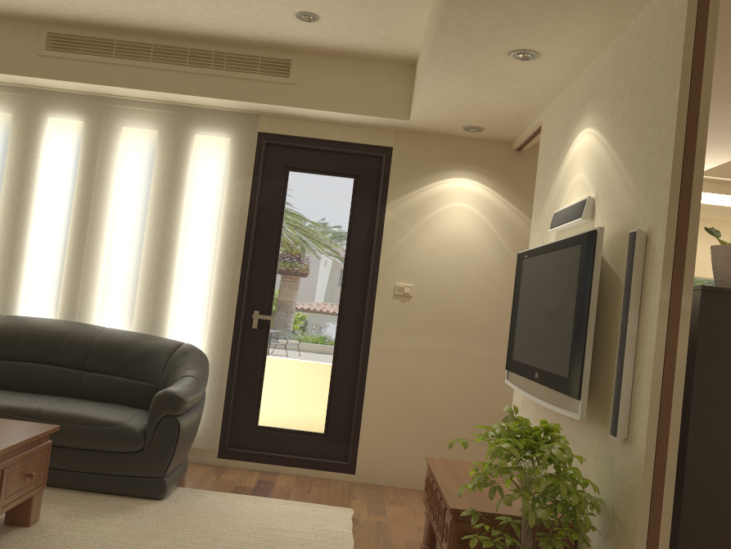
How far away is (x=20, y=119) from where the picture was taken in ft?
17.5

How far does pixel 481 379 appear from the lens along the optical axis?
5.33 meters

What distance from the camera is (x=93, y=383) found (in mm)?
4813

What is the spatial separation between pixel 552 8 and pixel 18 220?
4.10 meters

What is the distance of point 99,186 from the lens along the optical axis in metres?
5.32

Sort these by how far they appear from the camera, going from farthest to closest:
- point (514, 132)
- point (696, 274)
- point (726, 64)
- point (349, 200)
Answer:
point (696, 274) → point (349, 200) → point (514, 132) → point (726, 64)

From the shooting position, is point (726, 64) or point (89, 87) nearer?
point (726, 64)

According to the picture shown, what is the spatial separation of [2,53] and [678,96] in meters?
4.55

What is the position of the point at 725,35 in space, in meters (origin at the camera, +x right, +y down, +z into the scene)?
(1.54, -1.02, 3.14)

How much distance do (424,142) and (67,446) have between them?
318 centimetres

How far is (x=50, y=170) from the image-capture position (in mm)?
5321

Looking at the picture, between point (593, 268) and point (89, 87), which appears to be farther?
point (89, 87)

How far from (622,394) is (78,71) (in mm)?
4256

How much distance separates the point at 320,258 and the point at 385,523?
77.4 inches

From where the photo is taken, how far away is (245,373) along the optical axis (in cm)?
532

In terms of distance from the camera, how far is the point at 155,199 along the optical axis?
5324 mm

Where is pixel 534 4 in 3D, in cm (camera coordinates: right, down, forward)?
(70, -113, 303)

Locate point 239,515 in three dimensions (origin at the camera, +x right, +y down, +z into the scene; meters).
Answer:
(-0.72, 1.37, 4.13)

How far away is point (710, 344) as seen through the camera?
2.73 metres

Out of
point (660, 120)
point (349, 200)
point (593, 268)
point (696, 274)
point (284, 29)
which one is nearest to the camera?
point (660, 120)

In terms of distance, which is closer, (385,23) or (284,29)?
(385,23)

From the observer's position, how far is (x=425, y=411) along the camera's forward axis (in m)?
5.32

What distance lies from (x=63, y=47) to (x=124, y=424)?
287 centimetres
